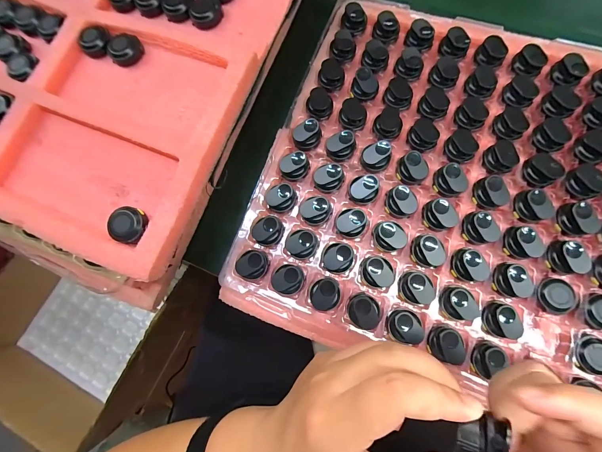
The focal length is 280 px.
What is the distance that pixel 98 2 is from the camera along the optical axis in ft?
0.883

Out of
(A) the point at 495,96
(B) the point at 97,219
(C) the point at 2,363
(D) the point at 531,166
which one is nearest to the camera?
(B) the point at 97,219

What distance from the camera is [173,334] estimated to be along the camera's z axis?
66.1 centimetres

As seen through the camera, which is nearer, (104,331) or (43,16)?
(43,16)

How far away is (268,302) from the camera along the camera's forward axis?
270 mm

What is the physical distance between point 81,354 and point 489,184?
908 millimetres

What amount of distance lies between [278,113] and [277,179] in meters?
0.099

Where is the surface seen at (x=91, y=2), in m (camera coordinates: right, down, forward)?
(-0.205, -0.217, 0.270)

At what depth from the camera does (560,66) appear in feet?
0.908

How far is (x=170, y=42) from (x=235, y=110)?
3.60 inches

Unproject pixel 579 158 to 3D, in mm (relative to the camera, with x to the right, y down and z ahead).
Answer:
(264, -64, 262)

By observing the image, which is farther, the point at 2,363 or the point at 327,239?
the point at 2,363

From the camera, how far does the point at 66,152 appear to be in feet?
0.825

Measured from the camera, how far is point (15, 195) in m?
0.244

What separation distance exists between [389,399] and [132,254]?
20.0 centimetres

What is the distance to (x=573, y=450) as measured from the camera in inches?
4.99

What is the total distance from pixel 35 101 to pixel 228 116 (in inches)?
7.13

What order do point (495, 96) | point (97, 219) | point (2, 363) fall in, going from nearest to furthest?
1. point (97, 219)
2. point (495, 96)
3. point (2, 363)

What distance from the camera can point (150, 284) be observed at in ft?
0.924

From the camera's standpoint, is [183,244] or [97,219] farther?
[183,244]

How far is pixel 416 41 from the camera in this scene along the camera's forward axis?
296mm

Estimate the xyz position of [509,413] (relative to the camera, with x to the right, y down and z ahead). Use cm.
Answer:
(10.6, 9.6, 14.2)

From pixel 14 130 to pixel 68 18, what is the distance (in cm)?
12.3
